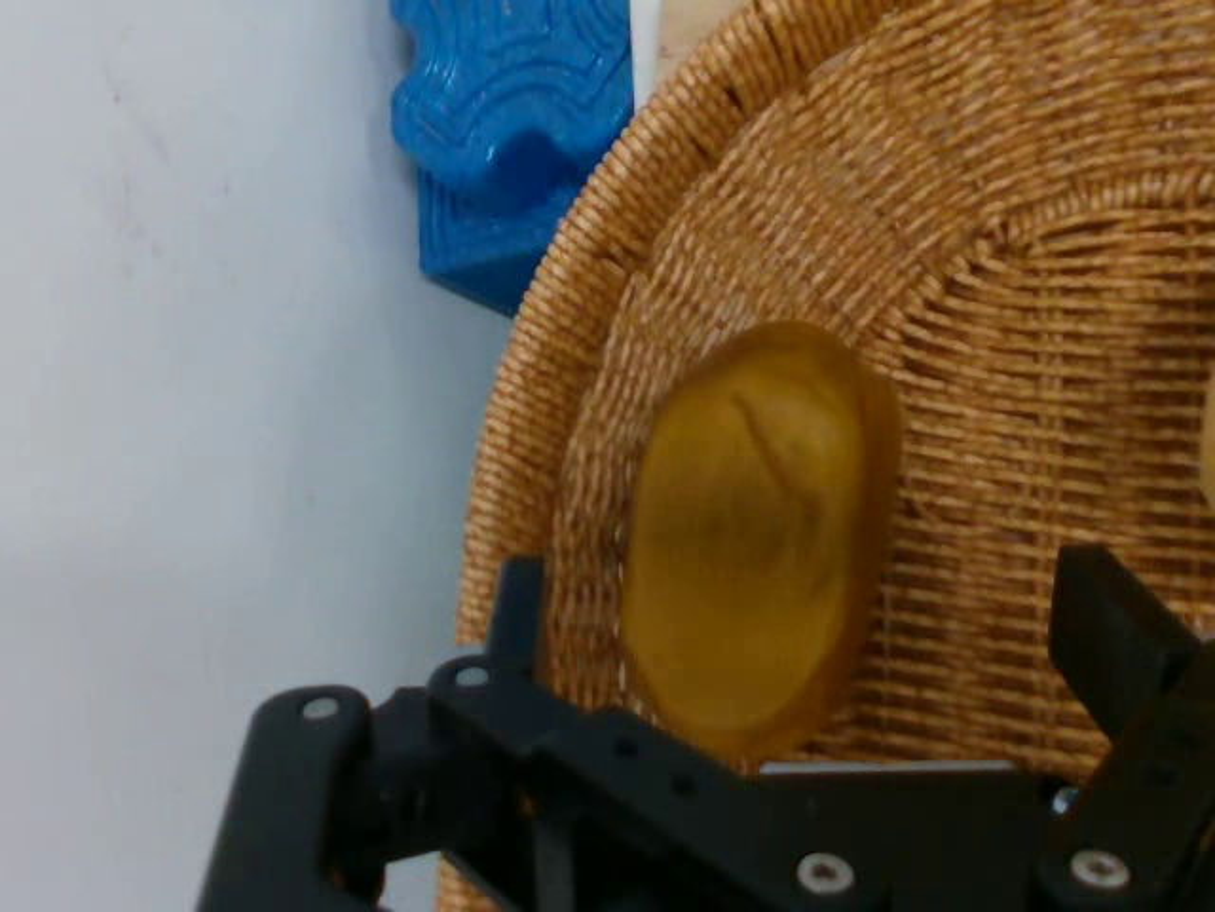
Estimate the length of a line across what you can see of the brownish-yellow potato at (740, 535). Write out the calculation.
Physical size ≈ 5.1 cm
Edge pixels: (632, 515), (879, 561)
Apparent size = √((879 − 632)² + (561 − 515)²) = 251 px
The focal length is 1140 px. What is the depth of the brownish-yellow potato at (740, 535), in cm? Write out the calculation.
Distance from the camera = focal length × physical size ÷ apparent size = 1140 × 5.1 ÷ 251 = 23.2 cm
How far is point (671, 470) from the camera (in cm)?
23.7
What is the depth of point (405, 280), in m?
0.49
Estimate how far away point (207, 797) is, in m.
0.38
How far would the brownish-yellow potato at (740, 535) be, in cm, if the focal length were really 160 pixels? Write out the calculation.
Distance from the camera = focal length × physical size ÷ apparent size = 160 × 5.1 ÷ 251 = 3.3 cm
